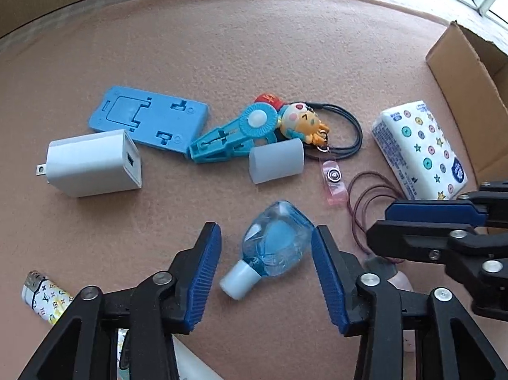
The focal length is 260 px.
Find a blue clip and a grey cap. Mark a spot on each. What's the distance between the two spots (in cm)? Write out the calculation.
Blue clip: at (232, 139), depth ≈ 12.1 cm
Grey cap: at (276, 161), depth ≈ 12.4 cm
Offset across the image ≈ 2.4 cm
Depth offset = 12.4 - 12.1 = 0.3 cm
Straight-line distance = √(offset across the image² + depth offset²) = √(2.4² + 0.3²) = 2.4 cm
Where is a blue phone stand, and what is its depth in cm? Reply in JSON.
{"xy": [149, 118], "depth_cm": 13.1}
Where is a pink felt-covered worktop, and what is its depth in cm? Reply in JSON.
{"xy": [265, 46], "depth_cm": 18.1}
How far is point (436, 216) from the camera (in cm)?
10.0
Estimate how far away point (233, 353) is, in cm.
9.6
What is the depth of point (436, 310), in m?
0.054
